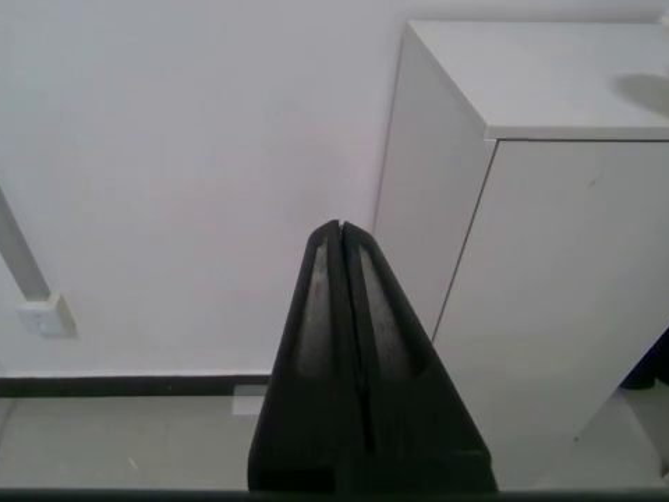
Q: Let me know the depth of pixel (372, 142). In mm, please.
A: 604
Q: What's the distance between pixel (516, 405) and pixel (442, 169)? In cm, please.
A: 30.9
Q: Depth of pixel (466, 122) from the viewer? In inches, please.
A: 13.3
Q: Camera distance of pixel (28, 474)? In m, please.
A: 0.811
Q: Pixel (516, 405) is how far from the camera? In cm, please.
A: 53.9
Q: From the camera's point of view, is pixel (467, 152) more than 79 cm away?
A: nope
